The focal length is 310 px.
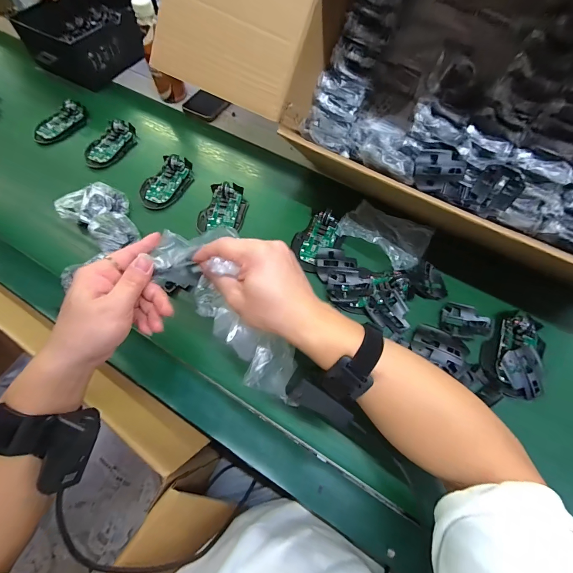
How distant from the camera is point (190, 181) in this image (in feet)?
1.81

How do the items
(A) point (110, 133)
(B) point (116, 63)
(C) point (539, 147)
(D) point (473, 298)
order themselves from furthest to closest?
(B) point (116, 63), (A) point (110, 133), (D) point (473, 298), (C) point (539, 147)

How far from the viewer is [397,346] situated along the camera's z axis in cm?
28.3

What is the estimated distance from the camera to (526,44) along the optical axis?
36.2 cm

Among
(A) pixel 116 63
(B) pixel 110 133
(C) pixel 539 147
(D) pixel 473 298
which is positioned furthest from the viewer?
(A) pixel 116 63

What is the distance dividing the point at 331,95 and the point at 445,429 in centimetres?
44.9

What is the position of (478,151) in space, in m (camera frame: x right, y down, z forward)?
(0.257, -0.180, 0.412)

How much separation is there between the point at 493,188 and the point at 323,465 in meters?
0.42

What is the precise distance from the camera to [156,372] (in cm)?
41.9

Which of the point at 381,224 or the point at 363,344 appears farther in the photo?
the point at 381,224

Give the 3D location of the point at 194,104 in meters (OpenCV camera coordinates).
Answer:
(-0.200, -0.395, 0.668)

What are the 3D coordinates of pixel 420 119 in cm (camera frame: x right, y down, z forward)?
(18.2, -22.6, 41.7)

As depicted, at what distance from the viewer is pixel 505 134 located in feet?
1.31

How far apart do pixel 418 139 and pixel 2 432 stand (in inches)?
22.15

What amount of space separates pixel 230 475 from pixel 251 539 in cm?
23.7

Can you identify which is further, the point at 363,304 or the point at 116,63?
the point at 116,63

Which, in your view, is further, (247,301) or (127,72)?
(127,72)

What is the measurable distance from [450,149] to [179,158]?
44.3cm

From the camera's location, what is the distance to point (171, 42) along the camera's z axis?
1.252 ft

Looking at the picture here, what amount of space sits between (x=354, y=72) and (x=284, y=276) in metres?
0.34

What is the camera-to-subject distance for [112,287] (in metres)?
0.30

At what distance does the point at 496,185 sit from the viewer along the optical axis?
0.41 metres

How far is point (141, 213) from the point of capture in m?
0.52
